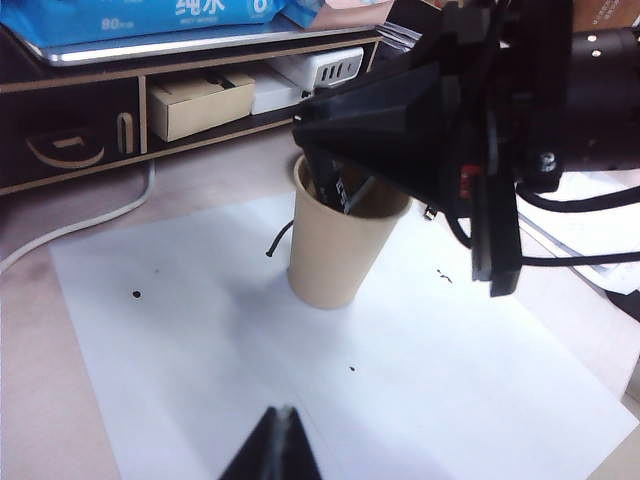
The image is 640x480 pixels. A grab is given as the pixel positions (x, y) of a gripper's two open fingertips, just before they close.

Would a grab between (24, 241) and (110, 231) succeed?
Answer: No

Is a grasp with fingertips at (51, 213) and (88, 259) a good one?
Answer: Yes

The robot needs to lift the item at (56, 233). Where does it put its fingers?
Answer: [[75, 219], [98, 242]]

